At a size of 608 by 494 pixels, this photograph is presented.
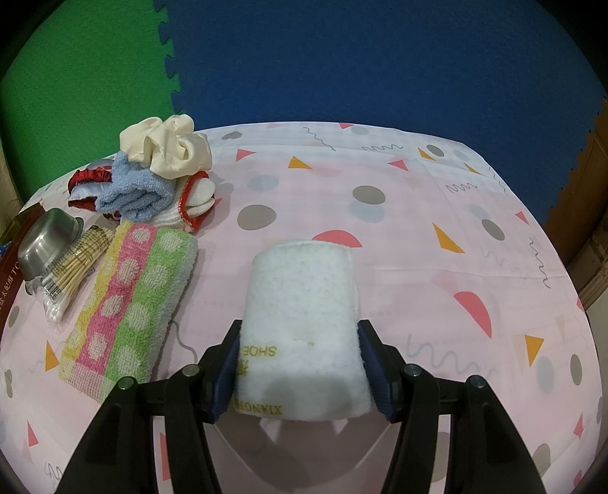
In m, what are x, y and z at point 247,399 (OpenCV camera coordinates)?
(-0.020, 0.054, 0.078)

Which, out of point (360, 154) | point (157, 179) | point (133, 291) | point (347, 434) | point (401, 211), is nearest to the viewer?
point (347, 434)

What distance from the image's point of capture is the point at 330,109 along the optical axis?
0.319 m

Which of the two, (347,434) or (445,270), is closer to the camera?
(347,434)

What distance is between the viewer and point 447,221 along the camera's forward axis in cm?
18.0

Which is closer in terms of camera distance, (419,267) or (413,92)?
(419,267)

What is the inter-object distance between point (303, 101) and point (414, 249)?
0.990 feet

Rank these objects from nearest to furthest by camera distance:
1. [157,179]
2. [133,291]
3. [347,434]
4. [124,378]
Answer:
1. [124,378]
2. [347,434]
3. [133,291]
4. [157,179]

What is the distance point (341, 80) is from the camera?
280 millimetres

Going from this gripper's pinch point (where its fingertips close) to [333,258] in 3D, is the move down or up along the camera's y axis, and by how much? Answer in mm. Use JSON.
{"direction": "up", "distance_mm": 38}

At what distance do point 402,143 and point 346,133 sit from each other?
0.086 metres

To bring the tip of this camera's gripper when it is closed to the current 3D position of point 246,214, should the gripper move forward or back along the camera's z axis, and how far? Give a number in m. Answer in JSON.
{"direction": "forward", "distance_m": 0.054}

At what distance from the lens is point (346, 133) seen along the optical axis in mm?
300

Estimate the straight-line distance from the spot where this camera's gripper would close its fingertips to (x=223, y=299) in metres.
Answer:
0.049

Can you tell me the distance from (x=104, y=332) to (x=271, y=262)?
0.099 metres

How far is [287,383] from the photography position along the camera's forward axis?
3.02 inches

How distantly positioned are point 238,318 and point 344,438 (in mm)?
86

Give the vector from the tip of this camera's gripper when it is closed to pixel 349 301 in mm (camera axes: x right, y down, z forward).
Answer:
(20, -19, -31)

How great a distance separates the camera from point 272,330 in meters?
0.089

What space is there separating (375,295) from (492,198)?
244mm

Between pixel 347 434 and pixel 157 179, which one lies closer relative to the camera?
pixel 347 434

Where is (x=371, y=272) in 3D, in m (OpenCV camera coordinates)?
(0.047, 0.007, 0.145)

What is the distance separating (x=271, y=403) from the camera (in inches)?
2.93

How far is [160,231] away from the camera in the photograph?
13.3cm

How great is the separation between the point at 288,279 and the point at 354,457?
3.58 inches

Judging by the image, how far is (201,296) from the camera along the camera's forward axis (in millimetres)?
135

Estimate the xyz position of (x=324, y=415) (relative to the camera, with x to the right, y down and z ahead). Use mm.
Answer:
(9, 56, 71)
